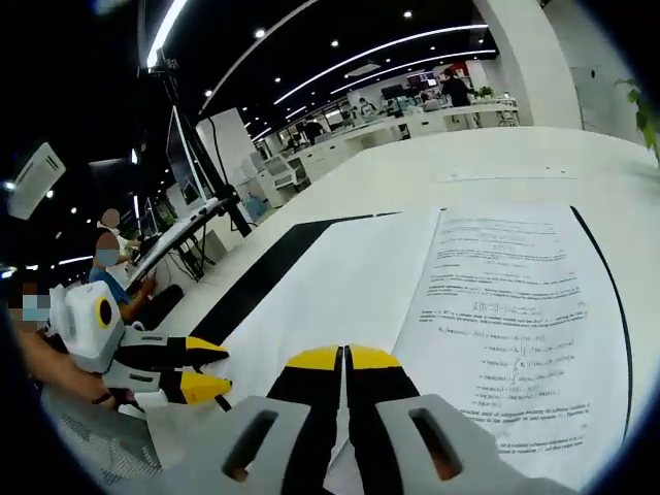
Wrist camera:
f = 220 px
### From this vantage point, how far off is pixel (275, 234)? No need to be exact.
45 centimetres

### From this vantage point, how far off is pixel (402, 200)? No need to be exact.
34 centimetres

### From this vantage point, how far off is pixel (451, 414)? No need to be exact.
5 centimetres

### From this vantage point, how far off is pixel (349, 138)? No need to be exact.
240 centimetres

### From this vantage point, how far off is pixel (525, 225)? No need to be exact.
16 centimetres

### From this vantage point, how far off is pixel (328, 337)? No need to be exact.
17 centimetres

